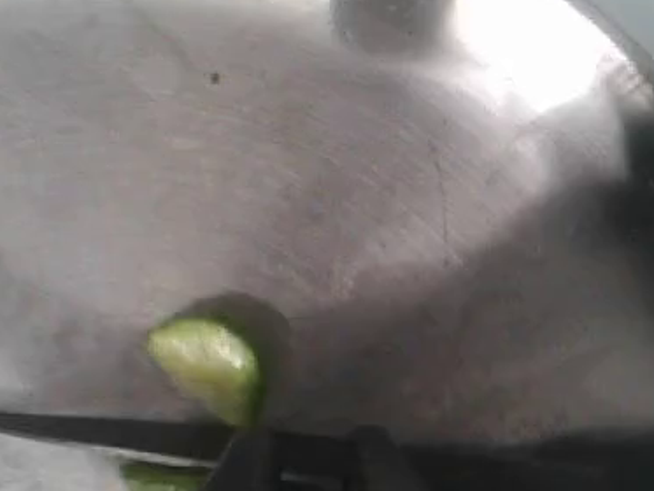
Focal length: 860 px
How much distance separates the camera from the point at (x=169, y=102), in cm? About 16.4 cm.
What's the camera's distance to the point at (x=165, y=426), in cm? About 15.6 cm.
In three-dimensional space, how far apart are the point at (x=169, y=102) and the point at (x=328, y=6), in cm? About 3.5 cm.
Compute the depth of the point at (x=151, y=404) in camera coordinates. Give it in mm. About 158 mm.
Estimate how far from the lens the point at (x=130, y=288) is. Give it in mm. About 160 mm.
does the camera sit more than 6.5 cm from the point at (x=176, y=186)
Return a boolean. True
